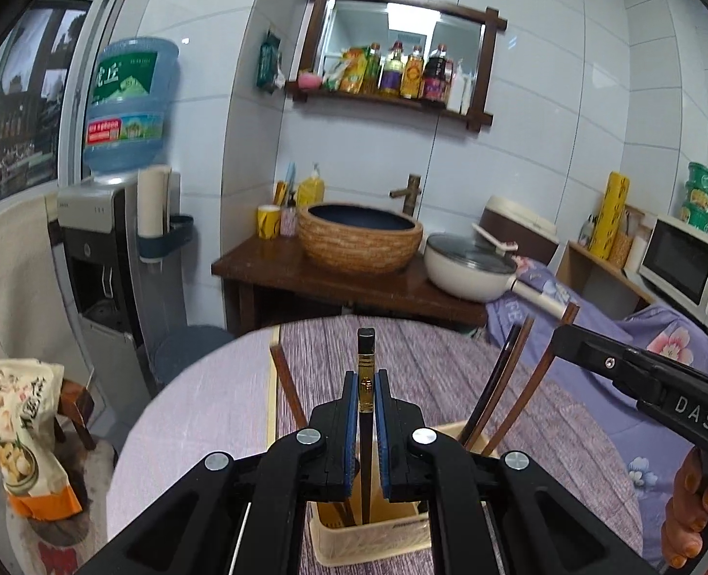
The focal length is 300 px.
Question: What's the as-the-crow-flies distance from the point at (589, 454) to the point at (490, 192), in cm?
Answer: ~98.6 cm

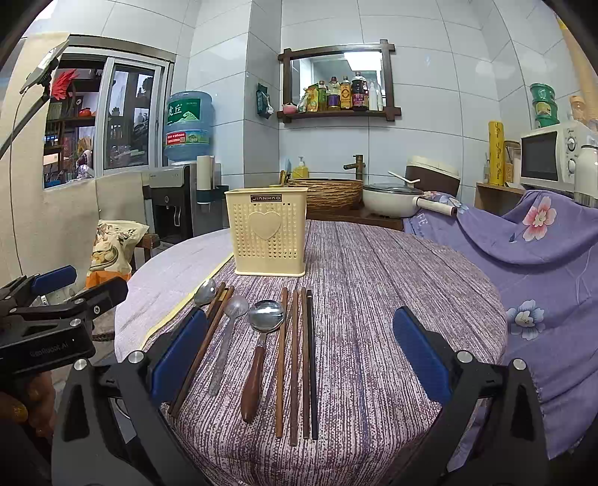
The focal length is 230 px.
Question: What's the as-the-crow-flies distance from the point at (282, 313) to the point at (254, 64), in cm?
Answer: ~136.5 cm

